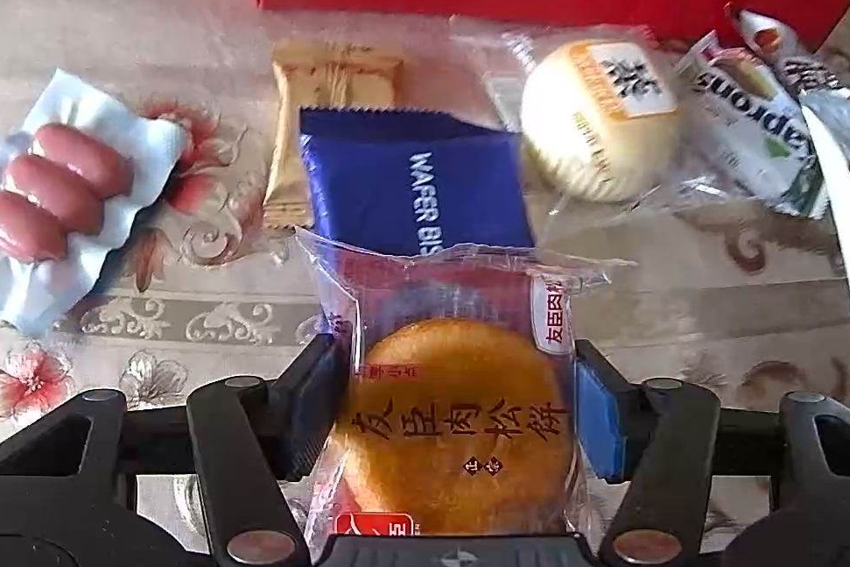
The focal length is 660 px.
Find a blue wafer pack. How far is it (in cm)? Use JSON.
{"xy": [416, 181], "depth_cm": 21.2}
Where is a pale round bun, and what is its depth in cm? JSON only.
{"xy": [600, 119], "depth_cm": 21.4}
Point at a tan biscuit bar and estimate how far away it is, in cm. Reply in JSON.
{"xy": [328, 102], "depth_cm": 23.1}
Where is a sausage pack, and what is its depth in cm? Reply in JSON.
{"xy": [56, 190], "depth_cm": 18.9}
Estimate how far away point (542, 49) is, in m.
0.281
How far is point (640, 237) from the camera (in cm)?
23.7
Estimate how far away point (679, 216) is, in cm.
24.5
